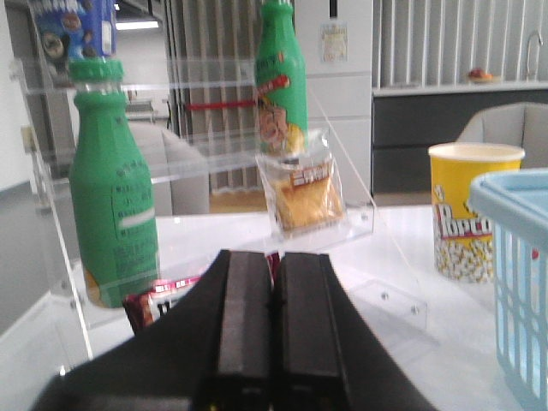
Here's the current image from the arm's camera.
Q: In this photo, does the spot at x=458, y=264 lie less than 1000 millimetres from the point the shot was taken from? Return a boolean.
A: True
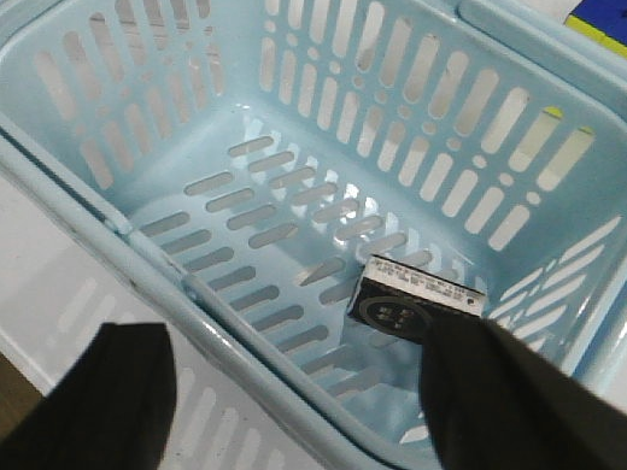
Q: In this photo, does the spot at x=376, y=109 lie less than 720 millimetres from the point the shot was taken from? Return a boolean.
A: True
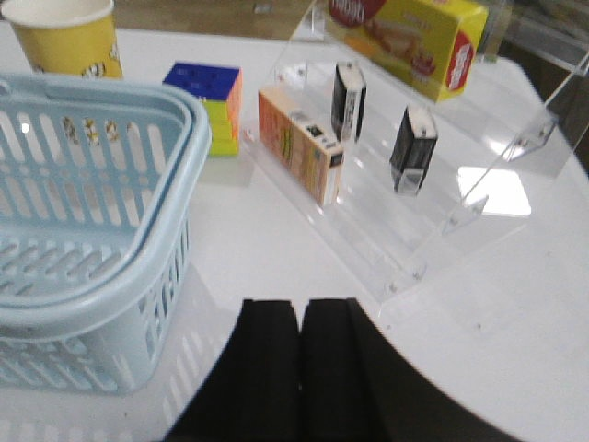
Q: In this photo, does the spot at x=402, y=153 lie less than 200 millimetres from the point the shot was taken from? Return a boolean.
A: False
